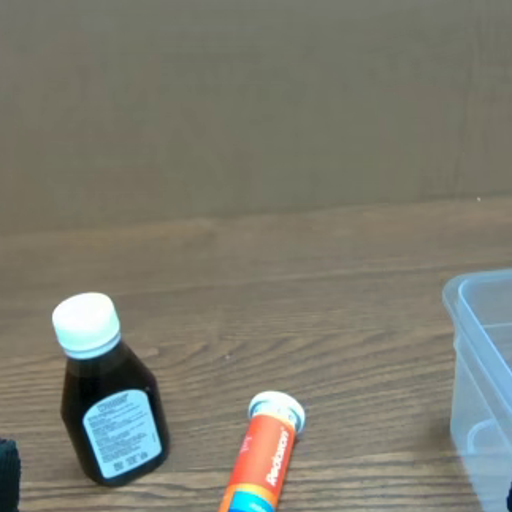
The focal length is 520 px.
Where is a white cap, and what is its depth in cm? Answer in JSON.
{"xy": [87, 325], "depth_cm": 25.1}
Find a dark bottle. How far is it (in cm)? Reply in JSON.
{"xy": [111, 405], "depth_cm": 26.7}
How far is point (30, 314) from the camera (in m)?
0.464
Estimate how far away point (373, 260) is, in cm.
49.5
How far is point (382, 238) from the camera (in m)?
0.533
